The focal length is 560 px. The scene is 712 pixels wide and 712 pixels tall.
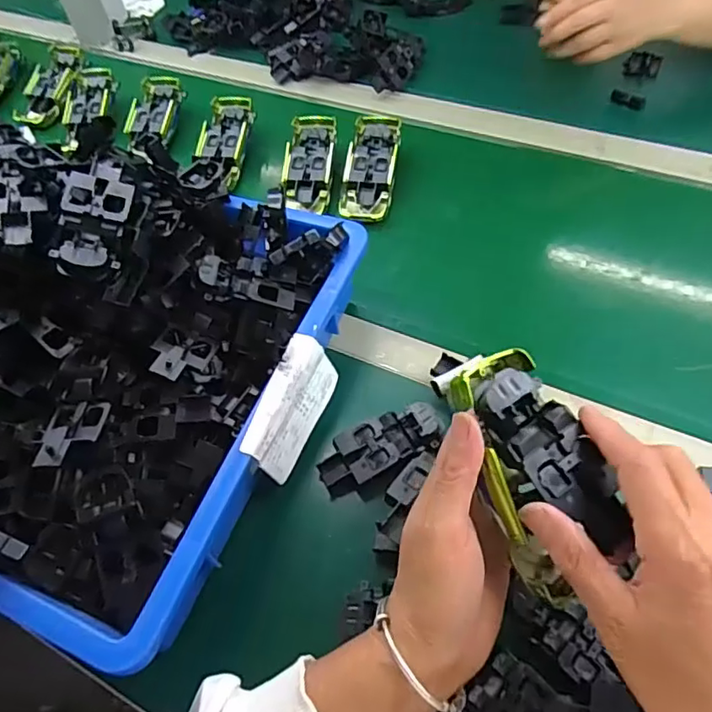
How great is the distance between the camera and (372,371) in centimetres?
50.1

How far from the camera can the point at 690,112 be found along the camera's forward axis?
2.245 ft

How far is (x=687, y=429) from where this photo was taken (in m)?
0.46

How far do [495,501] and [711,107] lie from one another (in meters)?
0.65

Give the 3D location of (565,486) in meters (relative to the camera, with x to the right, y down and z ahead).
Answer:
(0.104, 0.065, 0.278)

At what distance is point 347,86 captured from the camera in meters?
0.74

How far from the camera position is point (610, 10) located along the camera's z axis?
567 millimetres

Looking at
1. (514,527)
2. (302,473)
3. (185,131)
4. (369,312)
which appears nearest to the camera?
(514,527)

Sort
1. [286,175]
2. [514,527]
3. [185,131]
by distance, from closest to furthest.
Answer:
[514,527] → [286,175] → [185,131]

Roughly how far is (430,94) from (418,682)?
72.4 centimetres

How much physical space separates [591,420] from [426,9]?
0.79 m

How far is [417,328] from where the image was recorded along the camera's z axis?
52.0cm

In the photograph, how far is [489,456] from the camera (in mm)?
284

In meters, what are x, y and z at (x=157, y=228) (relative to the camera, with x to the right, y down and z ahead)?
(-0.157, -0.101, 0.440)

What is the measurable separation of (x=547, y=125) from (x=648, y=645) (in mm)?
559

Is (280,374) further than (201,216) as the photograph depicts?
No

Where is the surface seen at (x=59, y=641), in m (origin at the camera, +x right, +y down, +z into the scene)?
(-0.166, 0.160, 0.314)

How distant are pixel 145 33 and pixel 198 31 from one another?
0.361 feet

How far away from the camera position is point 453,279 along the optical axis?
548 millimetres

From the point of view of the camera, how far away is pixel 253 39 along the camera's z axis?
80.0cm

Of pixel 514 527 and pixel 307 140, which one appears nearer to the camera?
pixel 514 527

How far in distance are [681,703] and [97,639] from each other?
0.29m

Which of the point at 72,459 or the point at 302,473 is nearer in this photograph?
the point at 72,459
